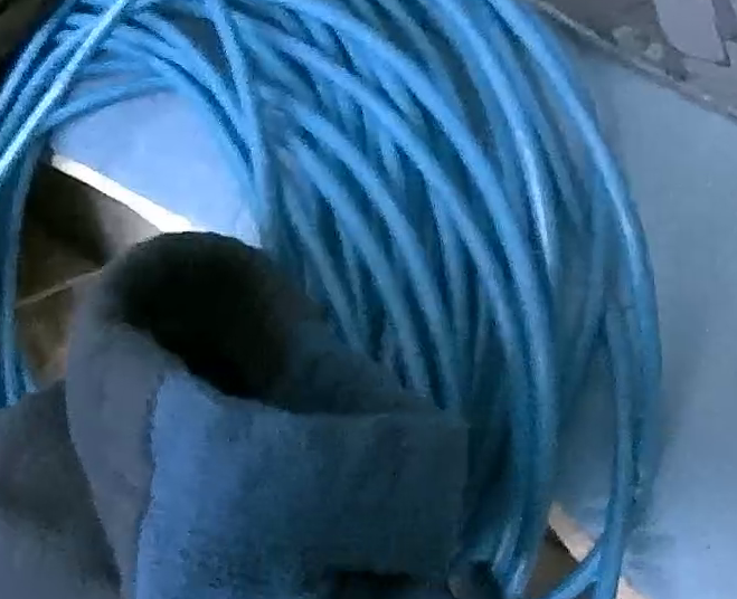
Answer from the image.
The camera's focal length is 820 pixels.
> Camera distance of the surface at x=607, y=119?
about 23 cm
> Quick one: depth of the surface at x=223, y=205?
about 26 cm
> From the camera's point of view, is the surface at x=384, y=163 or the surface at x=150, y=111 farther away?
the surface at x=150, y=111
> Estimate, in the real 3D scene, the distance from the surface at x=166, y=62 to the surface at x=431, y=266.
about 11 cm
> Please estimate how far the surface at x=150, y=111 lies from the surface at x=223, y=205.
about 5 cm
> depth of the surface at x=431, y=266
about 20 cm
